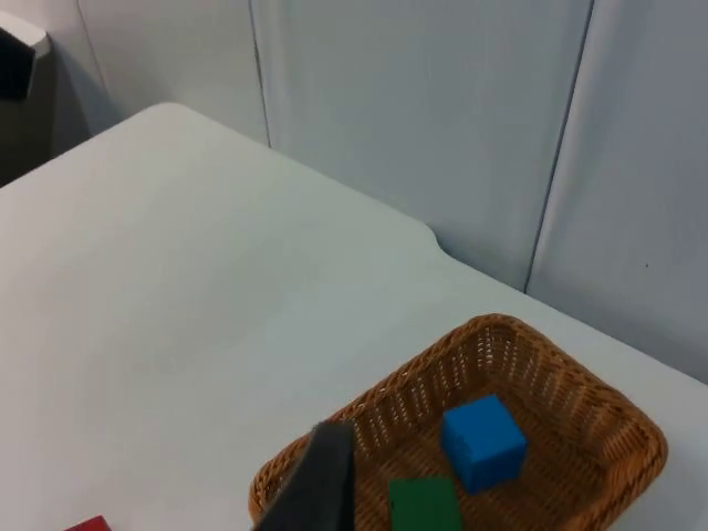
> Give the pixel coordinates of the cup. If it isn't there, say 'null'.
null
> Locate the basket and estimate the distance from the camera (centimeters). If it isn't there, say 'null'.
x=497, y=322, 61.8 centimetres
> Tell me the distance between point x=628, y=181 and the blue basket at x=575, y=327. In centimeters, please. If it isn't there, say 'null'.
null
